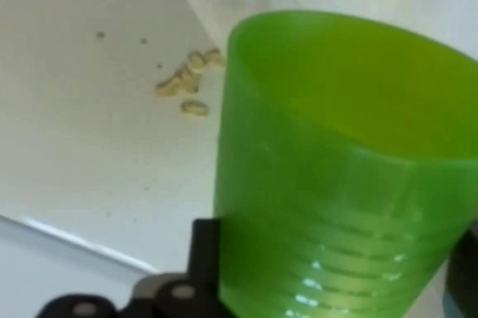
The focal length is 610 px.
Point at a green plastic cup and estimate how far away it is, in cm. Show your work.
Location: (335, 235)
Opposite edges: (224, 95), (448, 252)
Size in the image = √((448 − 224)² + (252 − 95)²) = 274 px
True size ≈ 6.3 cm
Depth = focal length × true size / size in the image = 610 × 6.3 / 274 = 14.0 cm
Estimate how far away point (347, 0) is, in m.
0.203
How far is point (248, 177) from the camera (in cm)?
13.6
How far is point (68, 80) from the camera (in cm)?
21.2
